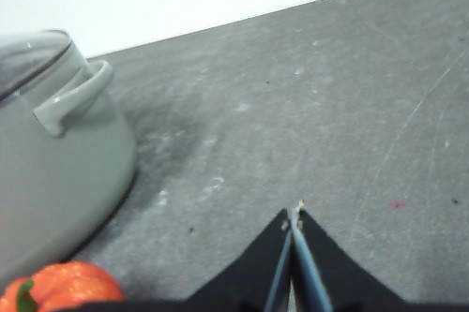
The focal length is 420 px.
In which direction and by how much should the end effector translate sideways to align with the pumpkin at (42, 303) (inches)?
left 5.4 inches

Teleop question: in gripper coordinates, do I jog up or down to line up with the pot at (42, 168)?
down

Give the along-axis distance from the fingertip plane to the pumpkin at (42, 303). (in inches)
around 2.8 inches

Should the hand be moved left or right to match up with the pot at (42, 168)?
left

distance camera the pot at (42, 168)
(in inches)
around 11.7 inches

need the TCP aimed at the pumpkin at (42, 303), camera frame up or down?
down

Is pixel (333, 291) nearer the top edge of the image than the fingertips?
no

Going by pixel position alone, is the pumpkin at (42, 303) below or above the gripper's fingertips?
below

